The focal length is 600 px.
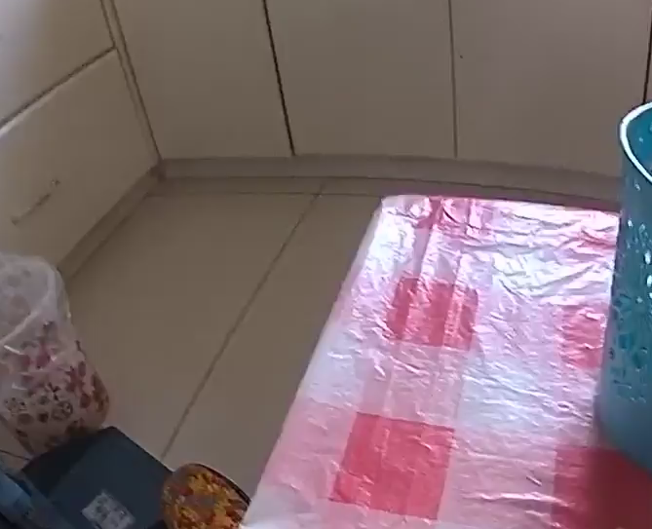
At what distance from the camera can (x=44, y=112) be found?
3.683ft

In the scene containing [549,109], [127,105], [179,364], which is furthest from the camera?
[127,105]

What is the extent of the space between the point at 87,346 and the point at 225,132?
0.60 m

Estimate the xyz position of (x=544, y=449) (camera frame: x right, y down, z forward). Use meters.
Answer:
(0.114, 0.094, 0.287)

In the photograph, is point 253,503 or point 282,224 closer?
point 253,503

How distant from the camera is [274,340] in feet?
3.38

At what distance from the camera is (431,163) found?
4.230ft

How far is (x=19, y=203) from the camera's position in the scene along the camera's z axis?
3.548 feet

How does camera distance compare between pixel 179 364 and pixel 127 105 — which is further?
pixel 127 105

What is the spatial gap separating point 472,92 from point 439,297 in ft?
2.89

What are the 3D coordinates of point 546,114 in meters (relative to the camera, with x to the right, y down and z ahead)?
(0.426, -0.316, 1.121)

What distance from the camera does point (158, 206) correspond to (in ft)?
4.80

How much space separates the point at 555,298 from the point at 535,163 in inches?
35.52

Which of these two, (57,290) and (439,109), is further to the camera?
(439,109)

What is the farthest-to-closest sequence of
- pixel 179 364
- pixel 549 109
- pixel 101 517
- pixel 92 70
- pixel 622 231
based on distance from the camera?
pixel 92 70, pixel 549 109, pixel 179 364, pixel 101 517, pixel 622 231

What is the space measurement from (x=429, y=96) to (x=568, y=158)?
0.31m

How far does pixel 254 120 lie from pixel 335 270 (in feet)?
1.45

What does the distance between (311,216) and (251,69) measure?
0.36 metres

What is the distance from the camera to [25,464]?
802 mm

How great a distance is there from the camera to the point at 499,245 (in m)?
0.42

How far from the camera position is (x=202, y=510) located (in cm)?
65.7

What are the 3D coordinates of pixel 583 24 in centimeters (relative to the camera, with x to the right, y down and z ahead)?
(45.5, -46.9, 98.4)

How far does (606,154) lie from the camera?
3.685 feet
